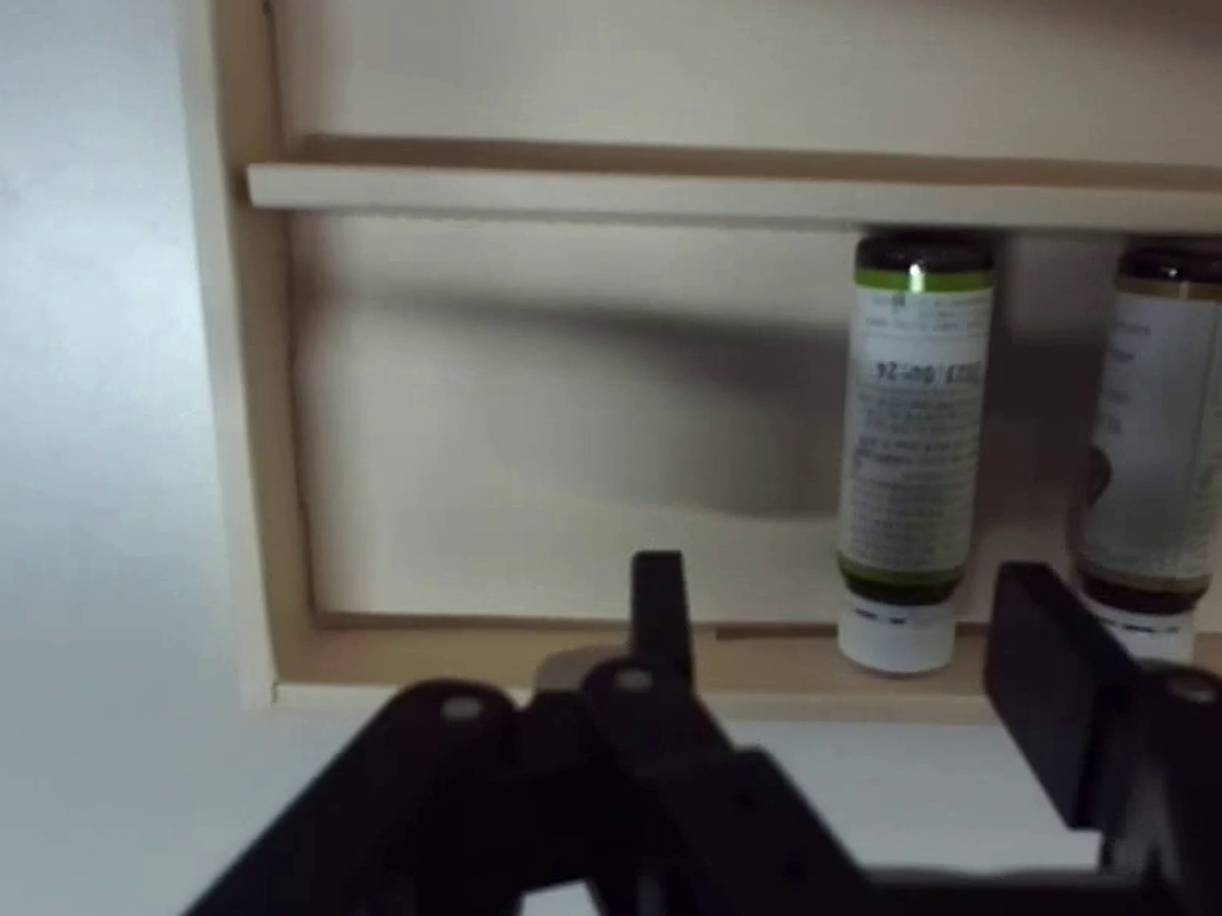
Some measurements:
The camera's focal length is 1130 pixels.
- In the camera's view, which way would the brown-banded vial at (1165,434) need to slide to line up with the green-banded vial at (916,418): right or left?
- Left.
- Relative to the green-banded vial at (916,418), is steering to the left a move toward or away from it?
- Away from.
- Suppose a toy car drives from the brown-banded vial at (1165,434) straight to the photo's left side. Does it have to cross the middle of the photo?
- Yes.
